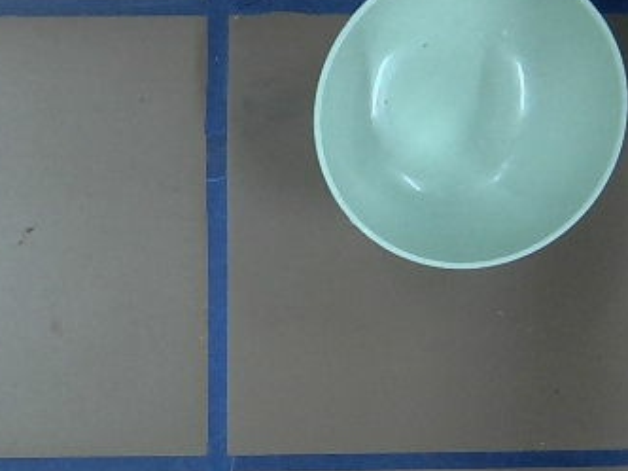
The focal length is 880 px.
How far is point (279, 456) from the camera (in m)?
0.467
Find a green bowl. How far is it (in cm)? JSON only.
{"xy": [473, 89], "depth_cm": 42.4}
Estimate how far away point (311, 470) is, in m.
0.469
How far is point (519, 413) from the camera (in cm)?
46.6
